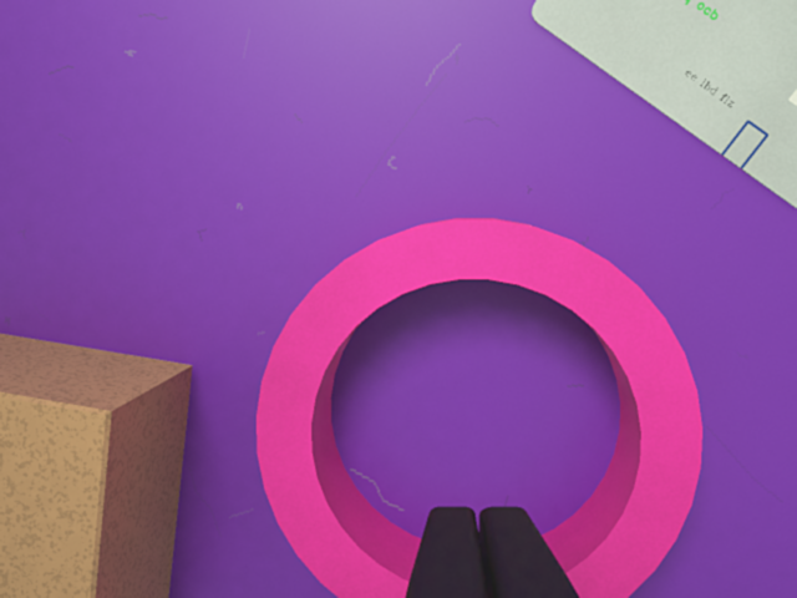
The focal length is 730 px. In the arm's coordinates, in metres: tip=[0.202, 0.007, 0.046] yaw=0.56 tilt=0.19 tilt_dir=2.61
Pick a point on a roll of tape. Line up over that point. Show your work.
Roll of tape: at (531, 258)
Spot straight below the gripper: (475, 389)
Gap right in the image: about 0.011 m
Gap up in the image: about 0.035 m
Image right, in the arm's axes = (cos(yaw), sin(yaw)) = (cos(0.56), sin(0.56)) = (0.847, 0.531)
Image up, in the arm's axes = (-sin(yaw), cos(yaw)) = (-0.531, 0.847)
Move = gap right * image right + gap up * image up = 0.011 * (0.847, 0.531) + 0.035 * (-0.531, 0.847) = (-0.009, 0.035) m
New position = tip + move = (0.202, 0.007) + (-0.009, 0.035) = (0.193, 0.042) m
Distance to move = sqrt((-0.009)^2 + 0.035^2) = 0.036 m
Lined up already (within 0.02 m)? 0.036 >= 0.02, so no
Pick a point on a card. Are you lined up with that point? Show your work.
Card: at (701, 70)
Spot straight below the gripper: (475, 389)
Gap right in the image: about 0.053 m
Gap up in the image: about 0.079 m
Image right, in the arm's axes = (cos(yaw), sin(yaw)) = (cos(0.56), sin(0.56)) = (0.847, 0.531)
Image up, in the arm's axes = (-sin(yaw), cos(yaw)) = (-0.531, 0.847)
Move = gap right * image right + gap up * image up = 0.053 * (0.847, 0.531) + 0.079 * (-0.531, 0.847) = (0.003, 0.095) m
New position = tip + move = (0.202, 0.007) + (0.003, 0.095) = (0.205, 0.102) m
Distance to move = sqrt(0.003^2 + 0.095^2) = 0.095 m
Lined up (within 0.02 m)? 0.095 >= 0.02, so no
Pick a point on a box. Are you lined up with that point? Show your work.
Box: at (89, 470)
Spot straight below the gripper: (475, 389)
Gap right in the image: about -0.082 m
Gap up in the image: about -0.008 m
Image right, in the arm's axes = (cos(yaw), sin(yaw)) = (cos(0.56), sin(0.56)) = (0.847, 0.531)
Image up, in the arm's axes = (-sin(yaw), cos(yaw)) = (-0.531, 0.847)
Move = gap right * image right + gap up * image up = -0.082 * (0.847, 0.531) + (-0.008) * (-0.531, 0.847) = (-0.065, -0.050) m
New position = tip + move = (0.202, 0.007) + (-0.065, -0.050) = (0.137, -0.043) m
Distance to move = sqrt((-0.065)^2 + (-0.050)^2) = 0.082 m
Lined up (within 0.02 m)? 0.082 >= 0.02, so no
